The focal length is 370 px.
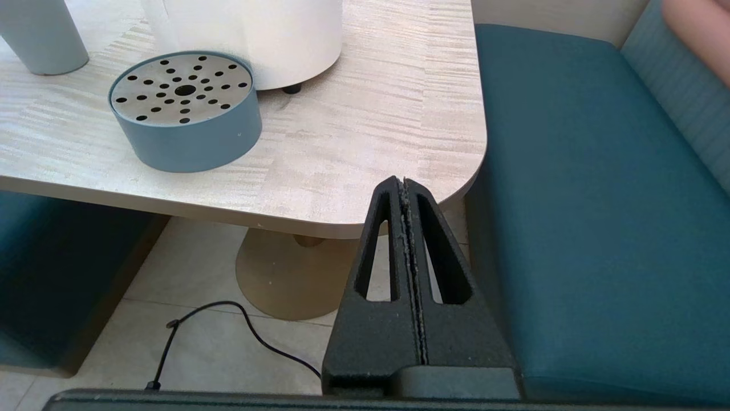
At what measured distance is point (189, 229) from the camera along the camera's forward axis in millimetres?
1135

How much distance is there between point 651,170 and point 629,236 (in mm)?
215

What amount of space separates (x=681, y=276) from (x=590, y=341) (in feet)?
0.732

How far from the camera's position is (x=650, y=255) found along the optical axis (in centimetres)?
62.5

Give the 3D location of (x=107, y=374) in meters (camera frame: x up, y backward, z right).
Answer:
(-0.392, -0.865, -0.606)

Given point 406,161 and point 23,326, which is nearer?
point 406,161

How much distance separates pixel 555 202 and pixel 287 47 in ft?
1.870

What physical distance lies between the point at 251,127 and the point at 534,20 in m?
1.273

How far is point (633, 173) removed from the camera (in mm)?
757

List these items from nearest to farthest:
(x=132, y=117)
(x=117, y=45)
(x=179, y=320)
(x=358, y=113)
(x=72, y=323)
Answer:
1. (x=132, y=117)
2. (x=358, y=113)
3. (x=117, y=45)
4. (x=72, y=323)
5. (x=179, y=320)

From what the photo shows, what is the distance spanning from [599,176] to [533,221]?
209 millimetres

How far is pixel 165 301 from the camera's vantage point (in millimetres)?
979

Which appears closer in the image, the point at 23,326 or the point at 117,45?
the point at 117,45

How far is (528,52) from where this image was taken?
1.087 meters

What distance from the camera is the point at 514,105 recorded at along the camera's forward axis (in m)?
0.910

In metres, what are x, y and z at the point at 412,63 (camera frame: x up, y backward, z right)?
(0.168, -0.429, 0.054)

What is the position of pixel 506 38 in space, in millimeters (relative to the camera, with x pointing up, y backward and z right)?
(526, -1143, 440)

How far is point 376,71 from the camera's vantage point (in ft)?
1.378

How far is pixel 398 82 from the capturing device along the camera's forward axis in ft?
1.320

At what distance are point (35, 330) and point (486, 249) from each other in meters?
0.900

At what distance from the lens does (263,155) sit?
327mm

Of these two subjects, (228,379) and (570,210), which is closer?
(570,210)

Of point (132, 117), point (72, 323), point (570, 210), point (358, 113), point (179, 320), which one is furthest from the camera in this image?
point (179, 320)
